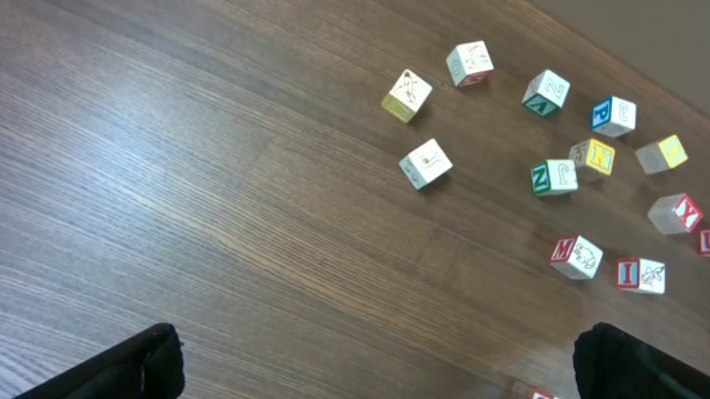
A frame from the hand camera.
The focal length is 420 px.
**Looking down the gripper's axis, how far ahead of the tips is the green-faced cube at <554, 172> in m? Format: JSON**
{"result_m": 0.291}

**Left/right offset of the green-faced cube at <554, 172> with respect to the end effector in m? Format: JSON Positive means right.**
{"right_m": 0.157}

